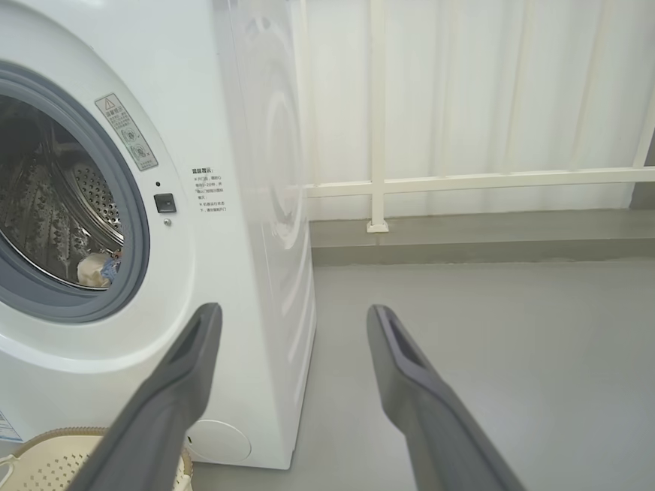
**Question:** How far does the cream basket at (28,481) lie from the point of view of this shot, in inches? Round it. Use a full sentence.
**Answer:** The cream basket at (28,481) lies at roughly 18 inches from the camera.

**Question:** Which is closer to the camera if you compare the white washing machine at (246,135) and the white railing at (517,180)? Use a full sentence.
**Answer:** Looking at the white washing machine at (246,135) and the white railing at (517,180), the camera sits closer to the white washing machine.

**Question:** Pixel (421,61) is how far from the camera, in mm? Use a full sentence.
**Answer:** Measured from the camera, pixel (421,61) is 1239 millimeters away.

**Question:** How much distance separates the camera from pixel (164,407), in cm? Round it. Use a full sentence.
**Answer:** From the lens, pixel (164,407) is about 7 centimeters away.

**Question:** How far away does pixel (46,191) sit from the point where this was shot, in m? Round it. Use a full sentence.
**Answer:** From the viewpoint of this photo, pixel (46,191) is 0.73 meters away.

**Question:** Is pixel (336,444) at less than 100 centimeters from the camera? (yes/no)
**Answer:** yes

